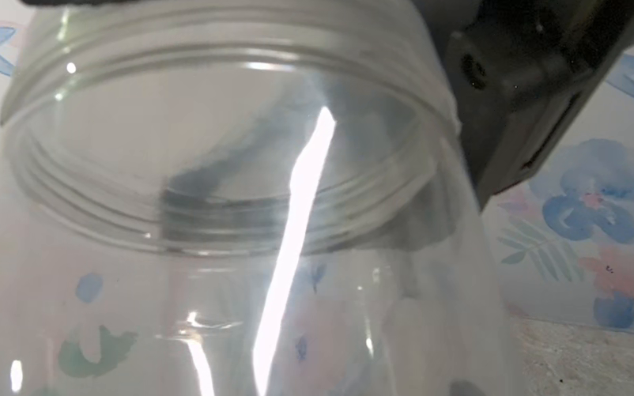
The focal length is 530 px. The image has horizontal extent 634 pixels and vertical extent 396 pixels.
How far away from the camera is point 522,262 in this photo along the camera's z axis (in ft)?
2.73

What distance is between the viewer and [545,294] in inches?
33.00

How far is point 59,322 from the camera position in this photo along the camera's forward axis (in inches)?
2.88

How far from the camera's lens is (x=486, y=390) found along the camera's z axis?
7.7 cm

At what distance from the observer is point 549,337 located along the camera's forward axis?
0.75 metres

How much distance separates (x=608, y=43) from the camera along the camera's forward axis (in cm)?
10.6
